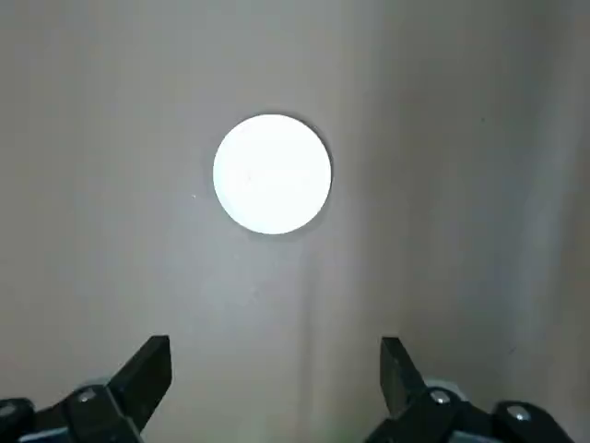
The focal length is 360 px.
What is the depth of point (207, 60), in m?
0.550
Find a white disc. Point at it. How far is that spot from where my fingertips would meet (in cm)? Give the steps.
Where the fingertips would meet: at (277, 342), depth ≈ 15.6 cm
White disc: at (271, 165), depth ≈ 57.2 cm
Ahead = object depth - fingertip depth = 57.2 - 15.6 = 41.6 cm
Right of the fingertips ≈ -3.2 cm
Down from the fingertips ≈ -14.8 cm
Total distance = √(ahead² + right² + down²) = √(41.6² + (-3.2)² + (-14.8)²) = 44.3 cm
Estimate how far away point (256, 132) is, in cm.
56.0
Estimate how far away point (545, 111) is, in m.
0.544
